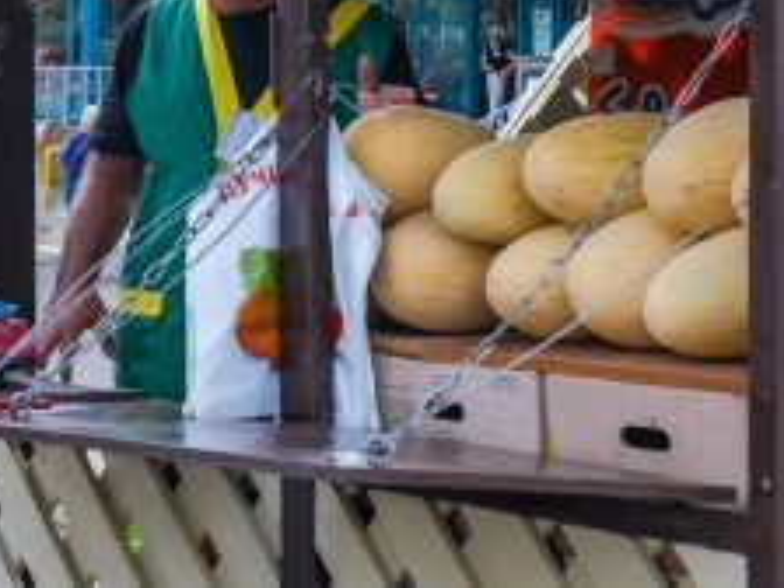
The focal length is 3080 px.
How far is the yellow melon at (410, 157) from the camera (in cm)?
534.8
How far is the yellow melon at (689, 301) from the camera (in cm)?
447.3
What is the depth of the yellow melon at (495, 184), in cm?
505.5
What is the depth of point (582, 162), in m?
4.926
